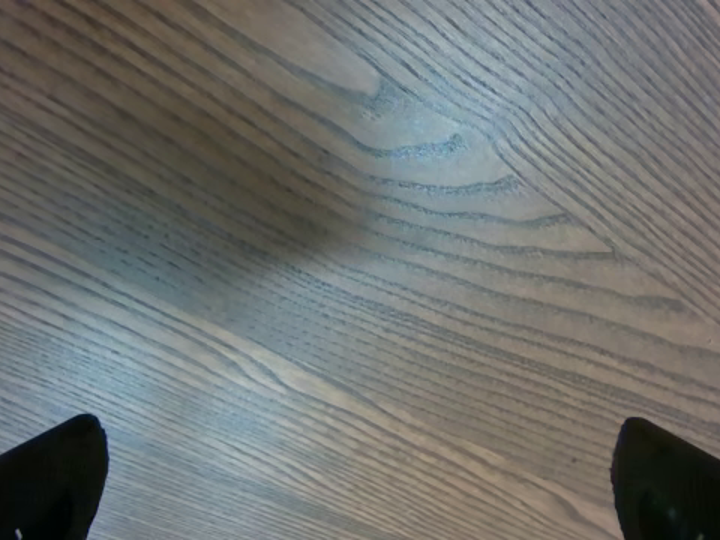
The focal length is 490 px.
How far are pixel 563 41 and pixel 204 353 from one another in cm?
19.6

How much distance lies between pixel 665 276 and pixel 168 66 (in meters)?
0.238

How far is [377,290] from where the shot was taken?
0.217 metres

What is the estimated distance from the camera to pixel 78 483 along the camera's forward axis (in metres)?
0.084

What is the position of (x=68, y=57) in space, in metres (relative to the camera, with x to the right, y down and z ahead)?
(-0.102, -0.074, 0.167)

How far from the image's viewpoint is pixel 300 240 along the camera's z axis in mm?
204

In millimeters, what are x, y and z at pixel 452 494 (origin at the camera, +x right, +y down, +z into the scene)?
(51, 125, 271)

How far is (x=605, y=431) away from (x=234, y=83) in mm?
258

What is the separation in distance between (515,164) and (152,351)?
17.6 cm

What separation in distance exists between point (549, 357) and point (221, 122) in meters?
0.189

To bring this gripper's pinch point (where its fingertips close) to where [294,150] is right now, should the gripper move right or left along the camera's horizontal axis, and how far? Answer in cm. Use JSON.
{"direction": "left", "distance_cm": 2.3}

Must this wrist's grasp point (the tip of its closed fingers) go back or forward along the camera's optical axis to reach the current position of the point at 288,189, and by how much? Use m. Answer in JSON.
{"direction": "forward", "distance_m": 0.100}

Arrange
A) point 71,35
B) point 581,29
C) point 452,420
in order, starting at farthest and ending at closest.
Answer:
point 452,420 > point 581,29 > point 71,35

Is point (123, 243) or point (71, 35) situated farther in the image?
point (123, 243)

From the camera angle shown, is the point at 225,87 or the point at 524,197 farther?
the point at 524,197

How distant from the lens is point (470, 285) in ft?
0.733

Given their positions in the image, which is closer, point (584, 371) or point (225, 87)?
point (225, 87)

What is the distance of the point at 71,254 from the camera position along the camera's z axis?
19.2 cm

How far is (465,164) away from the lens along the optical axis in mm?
202

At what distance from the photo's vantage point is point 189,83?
0.176 meters

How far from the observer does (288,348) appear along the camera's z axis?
222 mm

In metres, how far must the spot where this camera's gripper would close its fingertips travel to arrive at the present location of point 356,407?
0.148

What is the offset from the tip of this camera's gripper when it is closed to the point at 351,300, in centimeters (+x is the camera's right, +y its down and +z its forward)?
(-0.1, -2.0, 12.2)

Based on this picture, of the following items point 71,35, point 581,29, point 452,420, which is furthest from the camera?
point 452,420

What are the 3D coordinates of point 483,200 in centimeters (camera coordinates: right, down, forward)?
(5.3, -3.0, 20.9)

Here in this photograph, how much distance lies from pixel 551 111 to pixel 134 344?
20.1 centimetres

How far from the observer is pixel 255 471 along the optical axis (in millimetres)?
246
